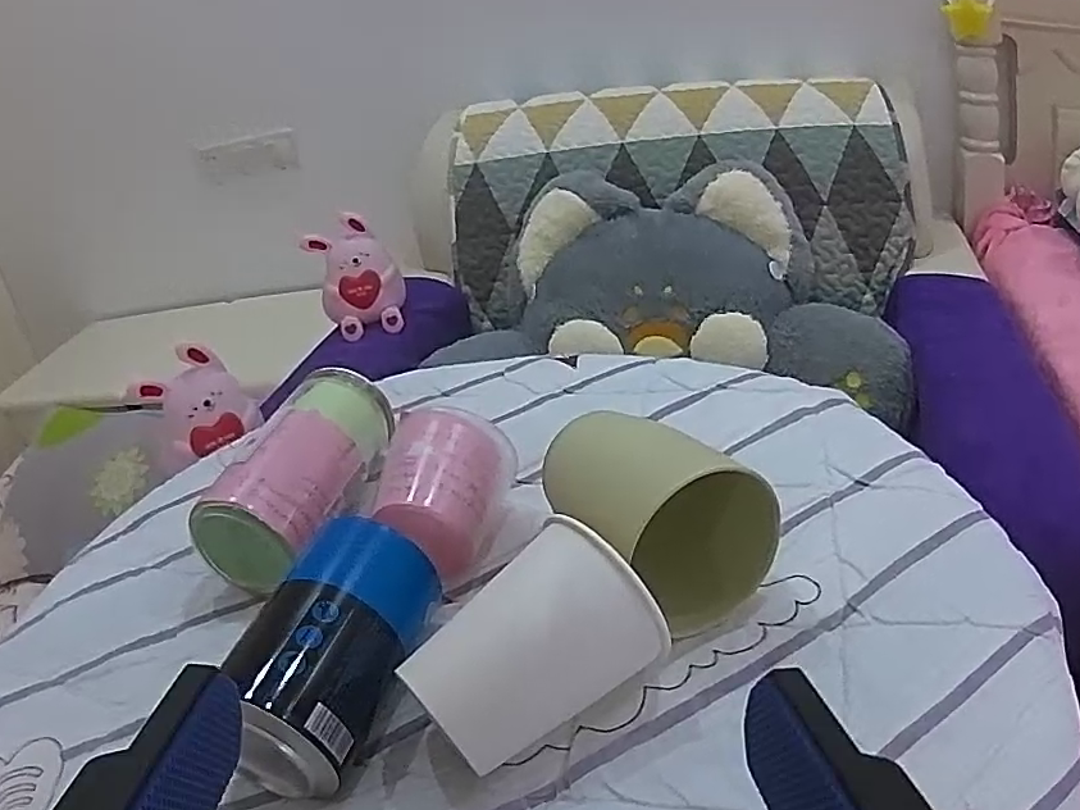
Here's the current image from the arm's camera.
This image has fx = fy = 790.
To reach the pink cup at (451, 467), which way would the olive green cup at (693, 518) need to slide across the image, right or left? Return JSON. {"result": "left"}
The pink cup at (451, 467) stays where it is. Does the blue-black can at (315, 663) need to move up or down in the image to get there? Return JSON. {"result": "up"}
Using the wrist camera's axes, express the position of the olive green cup at (693, 518) relative to the white paper cup at (565, 623) as left/right, up/down and forward/back distances. [meters] A rough figure will do. Count right and down and forward as positive. Return JSON. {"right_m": 0.07, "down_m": -0.03, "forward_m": 0.08}
Right or left: which way would the blue-black can at (315, 663) need to move to be horizontally centred in the frame? Return JSON. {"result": "right"}
Does the blue-black can at (315, 663) measure wider than 0.02 metres? Return JSON. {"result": true}
Is the white paper cup at (565, 623) more than 0.12 metres wide? Return JSON. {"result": false}
